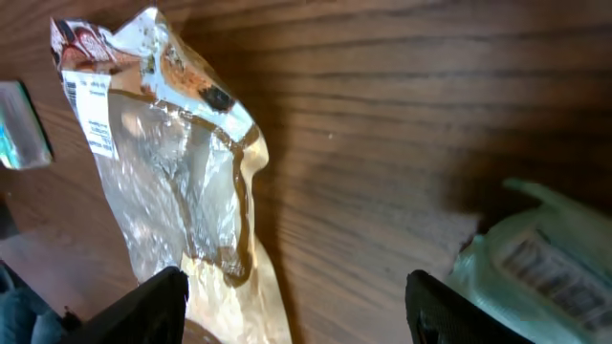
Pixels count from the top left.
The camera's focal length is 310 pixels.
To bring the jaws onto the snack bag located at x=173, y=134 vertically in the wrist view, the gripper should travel 3.0cm up.
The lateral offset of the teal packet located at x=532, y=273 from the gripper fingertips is 6.2cm to the right.
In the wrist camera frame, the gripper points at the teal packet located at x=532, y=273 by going up.
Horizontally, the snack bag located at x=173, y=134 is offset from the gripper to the left.
